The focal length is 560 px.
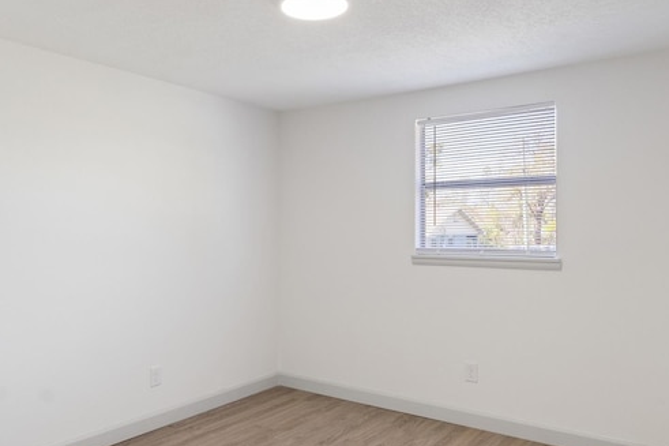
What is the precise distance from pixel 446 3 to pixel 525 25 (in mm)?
539

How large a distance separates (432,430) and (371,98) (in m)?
2.50

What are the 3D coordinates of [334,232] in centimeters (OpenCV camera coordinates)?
(0, 8, 470)

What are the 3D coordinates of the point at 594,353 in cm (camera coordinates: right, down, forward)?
(160, 81, 359)

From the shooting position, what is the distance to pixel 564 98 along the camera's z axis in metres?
3.71

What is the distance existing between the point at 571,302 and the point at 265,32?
249 cm

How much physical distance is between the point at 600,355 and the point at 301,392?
2.34 metres

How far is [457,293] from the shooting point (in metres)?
4.09

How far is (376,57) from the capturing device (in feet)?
11.2

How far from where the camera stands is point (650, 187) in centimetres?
344

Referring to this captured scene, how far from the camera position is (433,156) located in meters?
4.29

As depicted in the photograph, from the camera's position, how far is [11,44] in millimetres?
3004

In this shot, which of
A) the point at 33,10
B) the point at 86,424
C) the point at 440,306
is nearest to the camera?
the point at 33,10

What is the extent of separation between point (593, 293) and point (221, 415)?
2.69 metres

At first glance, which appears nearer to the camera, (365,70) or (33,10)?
(33,10)

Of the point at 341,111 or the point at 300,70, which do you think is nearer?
the point at 300,70

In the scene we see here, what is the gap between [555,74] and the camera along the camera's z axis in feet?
12.3

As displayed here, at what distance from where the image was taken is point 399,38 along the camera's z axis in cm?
309

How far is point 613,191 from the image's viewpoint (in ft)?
11.7

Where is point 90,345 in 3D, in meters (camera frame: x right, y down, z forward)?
(-1.53, 0.77, 3.42)

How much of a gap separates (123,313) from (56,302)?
0.48 meters

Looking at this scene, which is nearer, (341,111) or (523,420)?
(523,420)

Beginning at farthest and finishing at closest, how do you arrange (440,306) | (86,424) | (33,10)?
(440,306) → (86,424) → (33,10)
